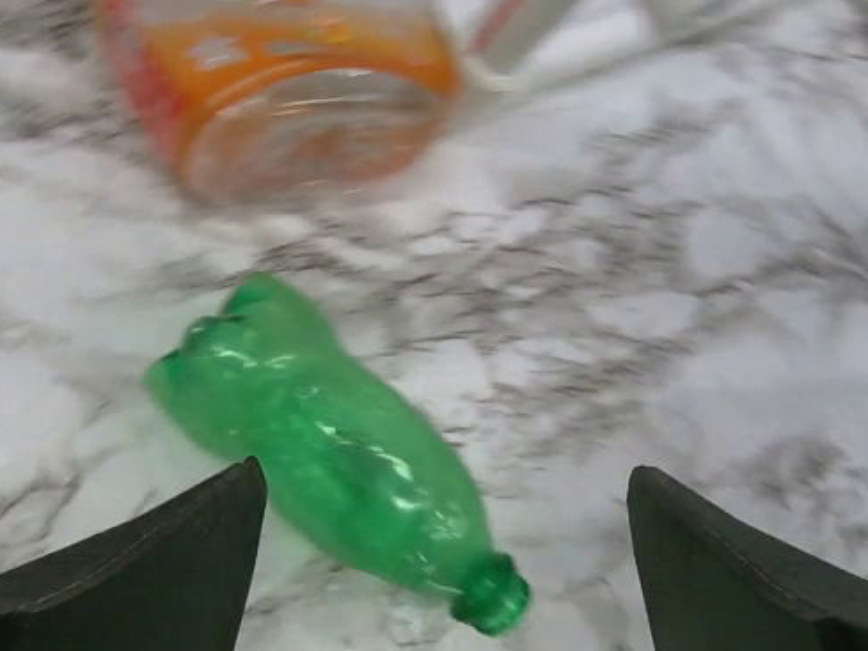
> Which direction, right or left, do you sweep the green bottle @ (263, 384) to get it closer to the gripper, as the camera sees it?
right
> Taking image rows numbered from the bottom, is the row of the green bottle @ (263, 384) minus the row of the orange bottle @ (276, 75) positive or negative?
negative
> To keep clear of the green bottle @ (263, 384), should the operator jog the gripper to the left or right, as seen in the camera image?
right
